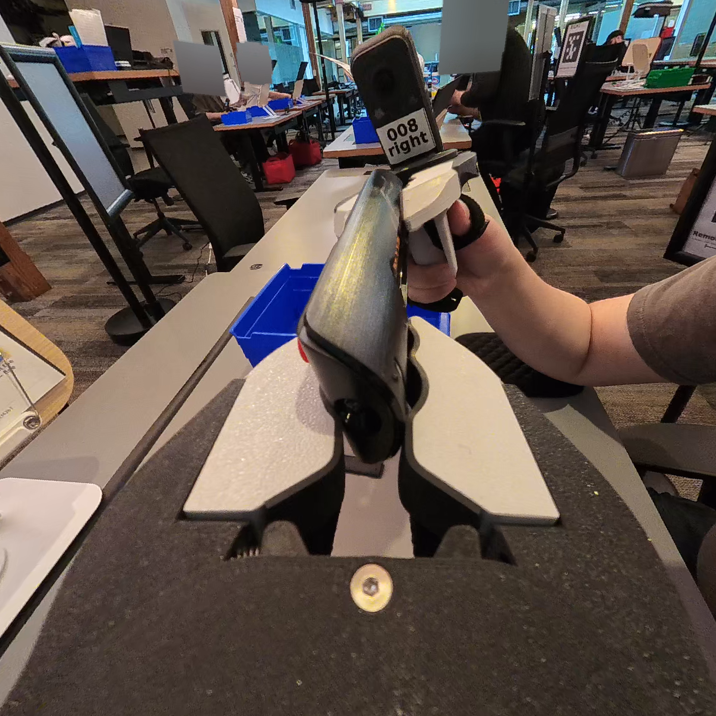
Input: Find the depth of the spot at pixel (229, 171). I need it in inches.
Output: 57.8 in.
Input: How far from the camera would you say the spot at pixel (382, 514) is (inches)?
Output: 14.5 in.
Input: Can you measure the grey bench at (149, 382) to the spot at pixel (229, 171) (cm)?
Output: 124.1 cm.
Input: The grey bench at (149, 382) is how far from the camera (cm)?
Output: 57.2 cm.
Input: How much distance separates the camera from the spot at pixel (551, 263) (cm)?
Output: 215.4 cm.
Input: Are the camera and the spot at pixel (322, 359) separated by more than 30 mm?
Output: Yes.
